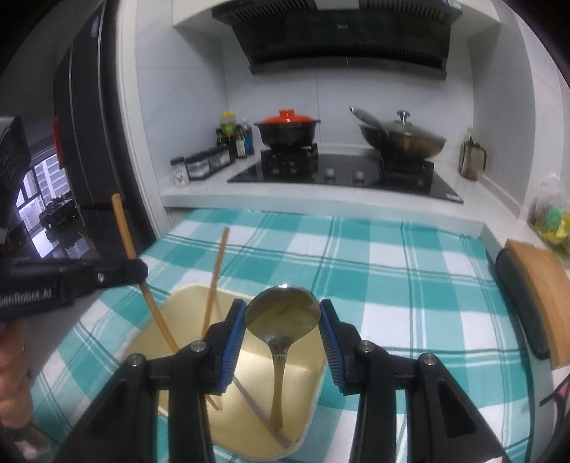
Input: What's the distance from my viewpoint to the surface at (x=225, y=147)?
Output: 86.8 centimeters
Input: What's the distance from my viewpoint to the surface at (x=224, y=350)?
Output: 7.6 centimeters
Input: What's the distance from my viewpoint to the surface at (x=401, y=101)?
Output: 70.2 centimeters
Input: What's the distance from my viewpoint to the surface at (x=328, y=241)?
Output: 46.1 centimeters
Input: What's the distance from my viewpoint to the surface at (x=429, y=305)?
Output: 29.0 centimeters
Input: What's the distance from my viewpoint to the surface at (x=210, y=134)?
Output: 88.8 centimeters
